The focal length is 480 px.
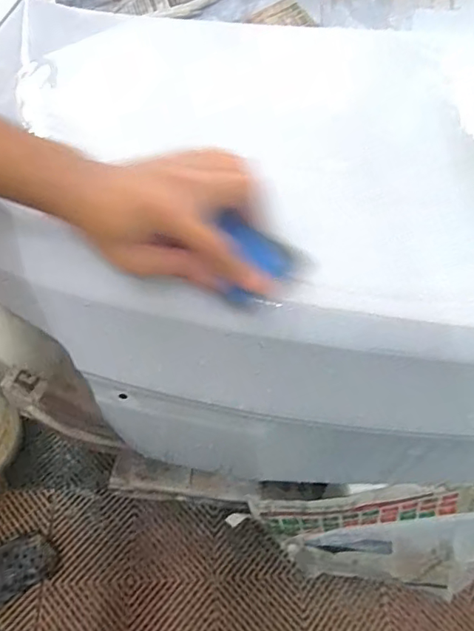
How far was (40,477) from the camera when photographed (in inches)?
48.71

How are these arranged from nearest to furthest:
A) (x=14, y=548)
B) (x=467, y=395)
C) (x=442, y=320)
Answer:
(x=442, y=320) < (x=467, y=395) < (x=14, y=548)

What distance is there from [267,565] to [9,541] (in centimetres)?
60.0

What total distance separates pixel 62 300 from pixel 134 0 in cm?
35.8

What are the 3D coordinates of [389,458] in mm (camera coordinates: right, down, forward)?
(173, 158, 580)

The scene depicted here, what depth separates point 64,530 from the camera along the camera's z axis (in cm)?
121.0

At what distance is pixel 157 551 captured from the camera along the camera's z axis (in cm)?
122.0

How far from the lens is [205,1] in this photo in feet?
1.609

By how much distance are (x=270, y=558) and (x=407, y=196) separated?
3.484 ft

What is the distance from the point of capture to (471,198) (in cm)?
41.8

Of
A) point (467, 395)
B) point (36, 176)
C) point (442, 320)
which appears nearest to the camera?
point (36, 176)

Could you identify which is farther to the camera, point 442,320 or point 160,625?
point 160,625

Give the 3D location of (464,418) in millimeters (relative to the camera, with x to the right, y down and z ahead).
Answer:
(191, 83, 427)

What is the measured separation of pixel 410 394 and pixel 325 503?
388 mm

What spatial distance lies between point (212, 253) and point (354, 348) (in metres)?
0.133

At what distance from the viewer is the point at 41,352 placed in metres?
0.616

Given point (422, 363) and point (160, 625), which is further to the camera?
point (160, 625)

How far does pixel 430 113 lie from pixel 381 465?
40.1 centimetres

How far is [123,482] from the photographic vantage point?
0.862 m

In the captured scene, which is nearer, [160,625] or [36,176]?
[36,176]

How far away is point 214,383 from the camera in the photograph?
1.352ft

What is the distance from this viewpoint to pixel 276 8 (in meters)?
0.497

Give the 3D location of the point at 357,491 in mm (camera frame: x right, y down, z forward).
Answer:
(165, 238, 709)
